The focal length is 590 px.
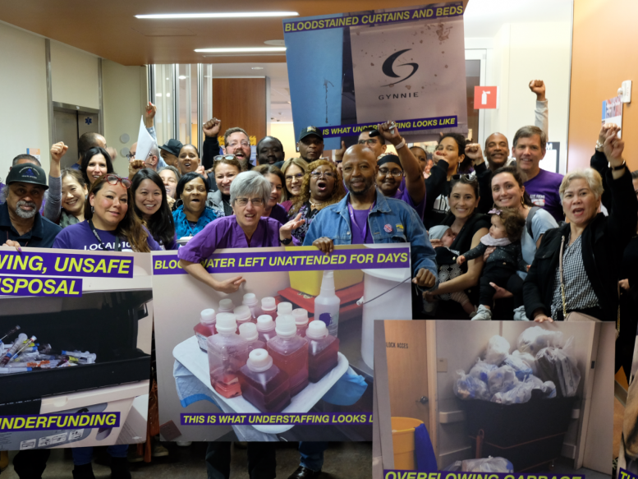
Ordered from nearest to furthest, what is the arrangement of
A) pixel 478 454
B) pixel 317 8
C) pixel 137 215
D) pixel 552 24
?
1. pixel 478 454
2. pixel 137 215
3. pixel 317 8
4. pixel 552 24

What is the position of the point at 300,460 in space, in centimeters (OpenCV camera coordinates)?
(-12, 138, 369)

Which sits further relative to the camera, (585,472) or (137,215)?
(137,215)

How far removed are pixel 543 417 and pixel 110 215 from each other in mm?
2209

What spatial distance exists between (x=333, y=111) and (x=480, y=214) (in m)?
1.04

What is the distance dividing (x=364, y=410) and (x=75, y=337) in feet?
4.55

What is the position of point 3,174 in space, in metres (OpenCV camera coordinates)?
(-3.61, -0.74, 6.63)

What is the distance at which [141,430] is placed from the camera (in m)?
2.78

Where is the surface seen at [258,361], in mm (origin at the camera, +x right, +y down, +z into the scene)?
(-280, 561, 2698)

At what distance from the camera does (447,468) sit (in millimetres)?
2449

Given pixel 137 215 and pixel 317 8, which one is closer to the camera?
pixel 137 215

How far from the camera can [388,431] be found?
245cm

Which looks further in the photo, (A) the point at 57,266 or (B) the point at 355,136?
(B) the point at 355,136

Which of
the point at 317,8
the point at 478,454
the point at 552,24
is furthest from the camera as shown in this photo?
the point at 552,24

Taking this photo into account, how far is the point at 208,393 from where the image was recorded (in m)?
2.75

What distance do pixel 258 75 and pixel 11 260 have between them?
47.4 ft

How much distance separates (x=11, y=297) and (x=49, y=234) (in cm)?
74

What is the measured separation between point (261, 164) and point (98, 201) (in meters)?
2.00

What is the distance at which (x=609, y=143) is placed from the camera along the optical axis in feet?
8.55

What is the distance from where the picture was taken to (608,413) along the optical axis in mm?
2501

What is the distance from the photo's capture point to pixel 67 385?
269 cm

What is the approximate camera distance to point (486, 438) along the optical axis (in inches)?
97.4

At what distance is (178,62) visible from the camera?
30.7 feet
